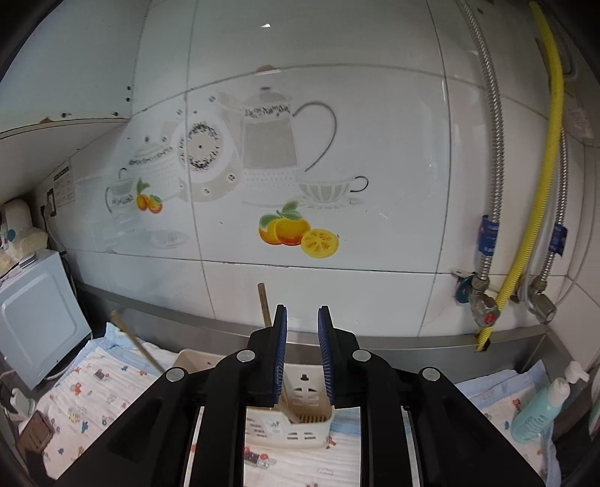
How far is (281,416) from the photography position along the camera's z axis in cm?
18.6

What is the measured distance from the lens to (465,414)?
4.2 centimetres

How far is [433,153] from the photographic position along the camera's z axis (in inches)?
8.28

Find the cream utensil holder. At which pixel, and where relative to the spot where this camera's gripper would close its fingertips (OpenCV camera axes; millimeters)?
[302,426], offset (2, 151, 72)

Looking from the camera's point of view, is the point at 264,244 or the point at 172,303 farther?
the point at 172,303

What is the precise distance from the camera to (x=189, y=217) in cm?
30.2

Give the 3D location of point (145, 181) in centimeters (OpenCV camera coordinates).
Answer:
(-24.3, -11.6, 29.3)

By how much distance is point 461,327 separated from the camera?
284 millimetres

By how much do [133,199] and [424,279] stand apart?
18.31 inches

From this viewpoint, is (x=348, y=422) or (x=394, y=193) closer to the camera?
(x=394, y=193)

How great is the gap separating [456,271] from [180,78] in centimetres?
46.3

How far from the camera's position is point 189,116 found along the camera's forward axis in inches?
9.58

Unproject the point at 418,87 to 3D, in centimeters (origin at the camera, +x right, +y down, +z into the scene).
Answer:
(13.4, -18.8, 18.3)

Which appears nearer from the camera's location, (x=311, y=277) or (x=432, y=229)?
(x=432, y=229)

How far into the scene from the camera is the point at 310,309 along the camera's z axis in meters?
0.32

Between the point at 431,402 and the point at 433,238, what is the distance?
242mm

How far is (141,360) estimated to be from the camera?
0.38 meters

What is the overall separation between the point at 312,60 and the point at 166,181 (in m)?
0.26
